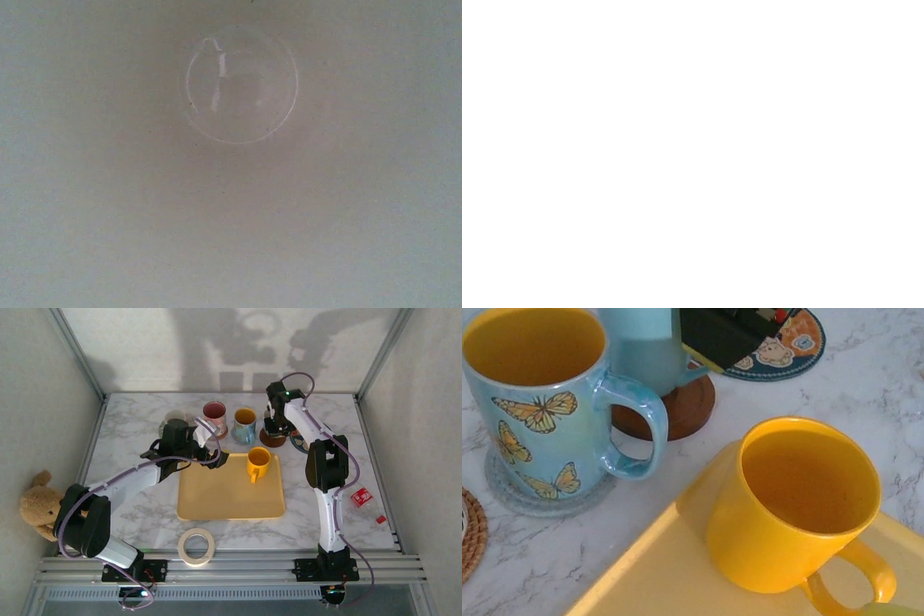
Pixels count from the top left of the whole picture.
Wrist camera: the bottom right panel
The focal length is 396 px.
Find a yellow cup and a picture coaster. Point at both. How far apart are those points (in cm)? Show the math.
Yellow cup: at (790, 507), depth ≈ 29.4 cm
Picture coaster: at (787, 343), depth ≈ 43.5 cm
Gap across the image ≈ 18.6 cm
Depth gap = 43.5 − 29.4 = 14.1 cm
Straight-line distance = √(gap across the image² + depth gap²) = √(18.6² + 14.1²) = 23.3 cm
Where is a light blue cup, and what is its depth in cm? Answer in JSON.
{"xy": [637, 322], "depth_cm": 26.8}
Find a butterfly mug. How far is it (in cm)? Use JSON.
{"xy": [537, 392], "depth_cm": 20.5}
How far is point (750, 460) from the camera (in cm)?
24.9
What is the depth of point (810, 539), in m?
0.195
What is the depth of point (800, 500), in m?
0.282
